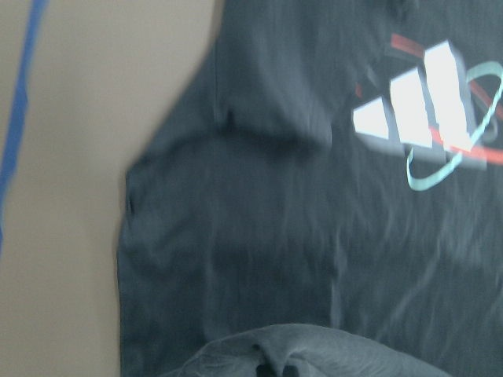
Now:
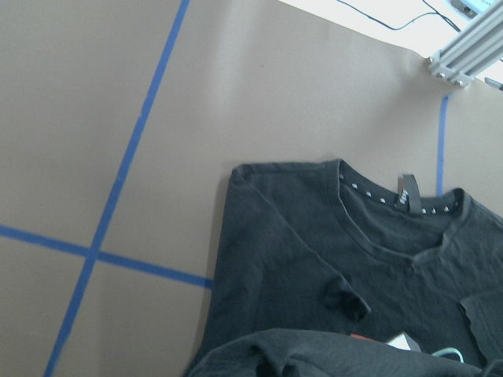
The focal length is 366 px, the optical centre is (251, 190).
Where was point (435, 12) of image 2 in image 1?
out of view
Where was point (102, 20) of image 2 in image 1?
out of view
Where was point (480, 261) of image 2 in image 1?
out of view
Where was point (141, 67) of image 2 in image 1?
out of view
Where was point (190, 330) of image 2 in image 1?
[204, 24]
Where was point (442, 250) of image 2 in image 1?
out of view
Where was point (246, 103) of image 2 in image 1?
out of view
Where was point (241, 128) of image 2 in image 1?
out of view
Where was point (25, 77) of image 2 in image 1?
out of view
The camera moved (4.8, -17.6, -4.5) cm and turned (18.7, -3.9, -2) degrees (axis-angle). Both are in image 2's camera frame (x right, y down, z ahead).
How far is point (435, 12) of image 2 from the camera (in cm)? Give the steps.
Same point in image 1: out of view, so can't triangulate
Estimated depth ≈ 75.6 cm
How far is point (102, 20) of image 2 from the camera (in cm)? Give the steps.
Same point in image 1: out of view, so can't triangulate
Estimated depth ≈ 44.8 cm
